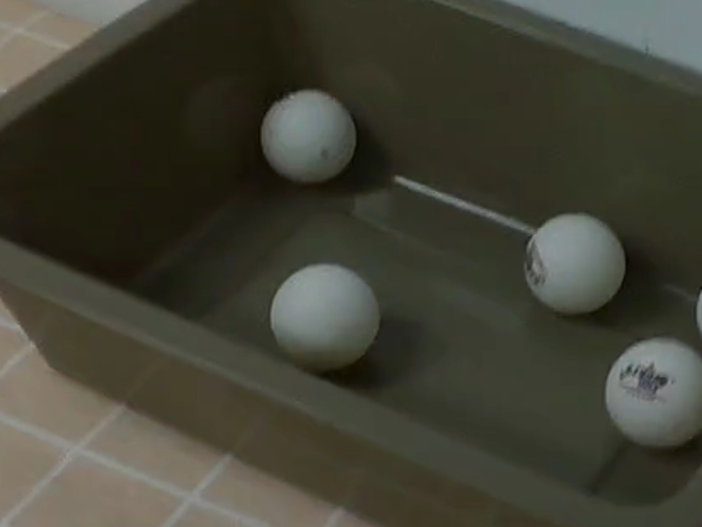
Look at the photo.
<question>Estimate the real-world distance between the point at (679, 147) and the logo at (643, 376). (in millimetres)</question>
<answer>103</answer>
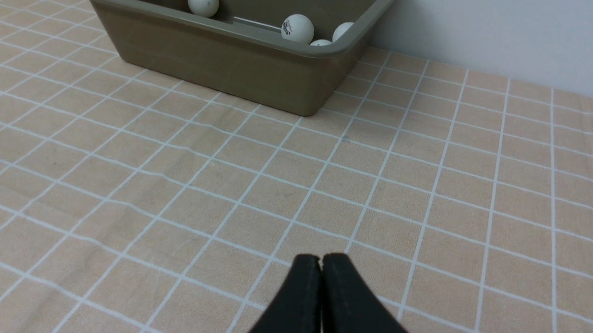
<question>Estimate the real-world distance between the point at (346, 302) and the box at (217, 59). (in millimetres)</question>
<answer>398</answer>
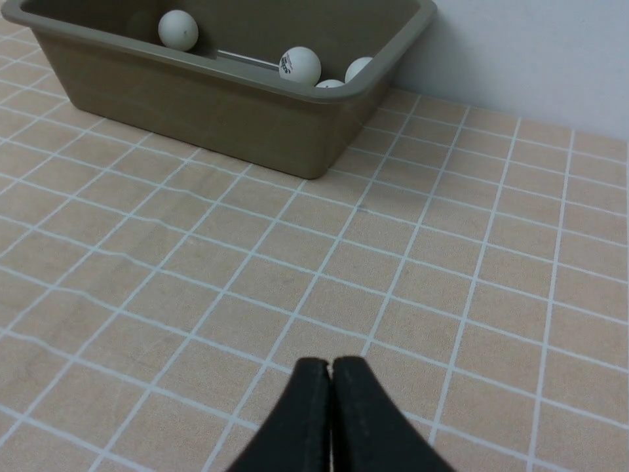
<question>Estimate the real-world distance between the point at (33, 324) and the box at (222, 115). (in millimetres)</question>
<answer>199</answer>
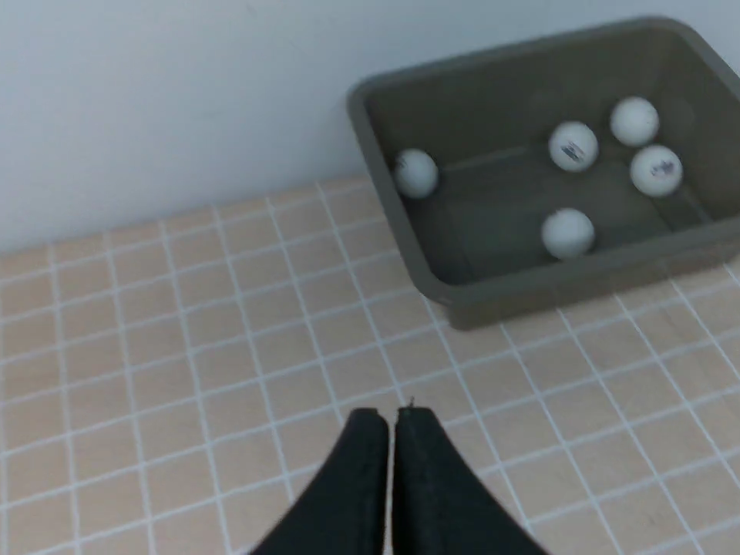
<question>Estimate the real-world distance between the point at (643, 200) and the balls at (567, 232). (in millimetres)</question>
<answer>109</answer>
